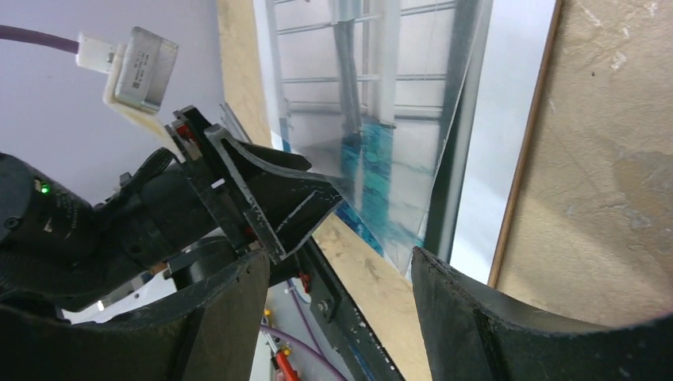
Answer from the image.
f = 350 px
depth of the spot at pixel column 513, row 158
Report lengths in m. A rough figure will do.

0.15 m

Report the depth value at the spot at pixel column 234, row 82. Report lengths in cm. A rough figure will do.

49 cm

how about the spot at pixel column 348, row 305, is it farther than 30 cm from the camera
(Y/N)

Y

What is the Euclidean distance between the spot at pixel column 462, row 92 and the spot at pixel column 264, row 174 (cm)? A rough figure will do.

13 cm

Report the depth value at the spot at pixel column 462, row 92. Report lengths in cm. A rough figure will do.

17 cm

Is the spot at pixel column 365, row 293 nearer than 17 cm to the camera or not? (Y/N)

N

